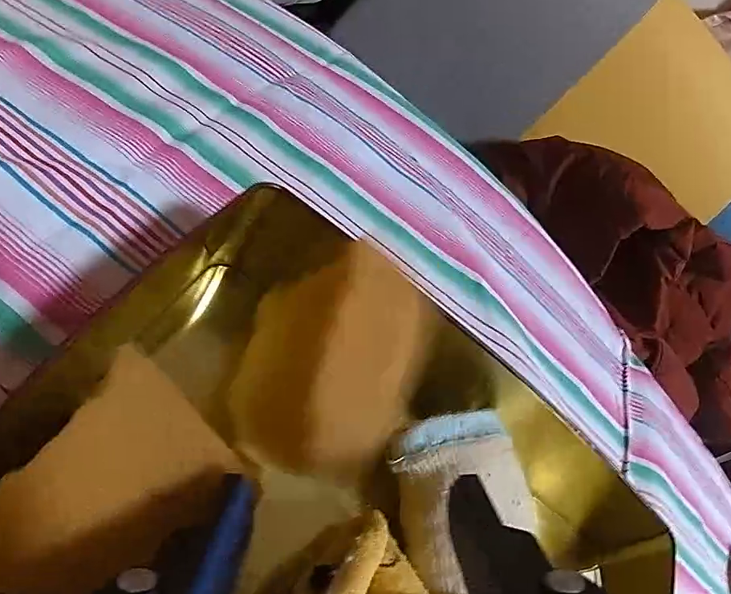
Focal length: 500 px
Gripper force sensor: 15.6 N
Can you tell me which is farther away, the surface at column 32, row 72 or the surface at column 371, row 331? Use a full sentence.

Of the surface at column 32, row 72 and the surface at column 371, row 331, the more remote from the camera is the surface at column 32, row 72.

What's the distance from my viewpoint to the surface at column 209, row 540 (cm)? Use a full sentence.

The scene depth at the surface at column 209, row 540 is 8.0 centimeters.

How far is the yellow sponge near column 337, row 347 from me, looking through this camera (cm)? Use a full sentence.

The camera is separated from the yellow sponge near column 337, row 347 by 14.9 centimeters.

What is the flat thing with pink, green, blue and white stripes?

A striped cloth

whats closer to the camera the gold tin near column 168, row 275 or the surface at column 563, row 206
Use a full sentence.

The nearer to the camera, of the gold tin near column 168, row 275 and the surface at column 563, row 206, is the gold tin near column 168, row 275.

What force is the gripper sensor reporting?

15.6 N

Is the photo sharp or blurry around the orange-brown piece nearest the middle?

Blurry

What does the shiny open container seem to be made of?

It seems to be made of gold-coloured metal.

